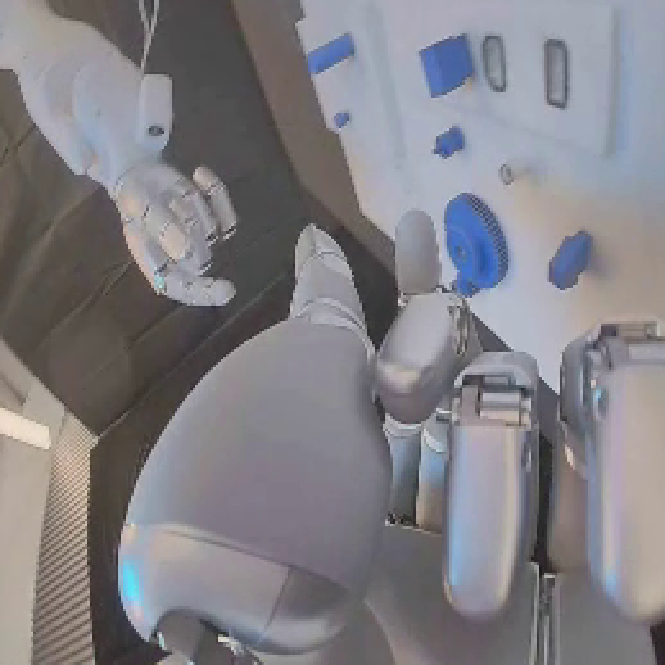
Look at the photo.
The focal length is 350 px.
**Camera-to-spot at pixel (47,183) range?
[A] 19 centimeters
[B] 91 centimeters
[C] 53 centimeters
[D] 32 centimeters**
[B] 91 centimeters

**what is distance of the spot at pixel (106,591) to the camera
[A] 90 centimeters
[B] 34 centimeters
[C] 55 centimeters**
[A] 90 centimeters

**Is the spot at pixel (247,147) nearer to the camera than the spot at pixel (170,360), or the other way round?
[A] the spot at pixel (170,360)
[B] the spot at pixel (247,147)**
[B] the spot at pixel (247,147)

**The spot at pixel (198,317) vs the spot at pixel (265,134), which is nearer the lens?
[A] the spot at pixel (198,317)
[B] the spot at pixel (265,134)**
[B] the spot at pixel (265,134)

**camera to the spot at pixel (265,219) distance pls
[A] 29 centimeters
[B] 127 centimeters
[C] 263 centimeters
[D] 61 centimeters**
[B] 127 centimeters

